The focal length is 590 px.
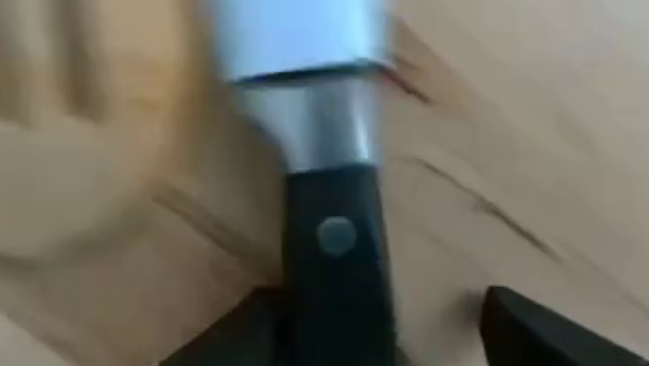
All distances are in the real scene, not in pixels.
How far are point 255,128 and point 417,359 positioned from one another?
0.181 feet

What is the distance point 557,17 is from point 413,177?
3.8cm

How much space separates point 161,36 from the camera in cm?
10.2

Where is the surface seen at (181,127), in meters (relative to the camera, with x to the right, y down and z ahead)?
(-0.025, -0.010, 0.104)

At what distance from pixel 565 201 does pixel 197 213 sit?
6.9 cm

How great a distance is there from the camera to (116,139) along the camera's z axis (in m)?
0.104

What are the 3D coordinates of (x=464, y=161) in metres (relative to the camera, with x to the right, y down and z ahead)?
(0.026, -0.004, 0.108)

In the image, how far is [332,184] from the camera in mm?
93

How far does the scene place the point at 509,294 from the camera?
0.099m

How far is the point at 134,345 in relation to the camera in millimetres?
111

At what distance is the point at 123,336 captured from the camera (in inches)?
4.36

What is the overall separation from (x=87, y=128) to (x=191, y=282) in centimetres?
3.3

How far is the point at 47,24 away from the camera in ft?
0.329

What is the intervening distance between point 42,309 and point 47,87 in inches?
1.61

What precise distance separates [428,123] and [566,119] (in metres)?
0.026

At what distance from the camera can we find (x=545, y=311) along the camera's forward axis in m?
0.092

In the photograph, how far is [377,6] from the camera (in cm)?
10.2

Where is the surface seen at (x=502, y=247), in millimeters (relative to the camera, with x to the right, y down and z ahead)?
(34, 13, 111)
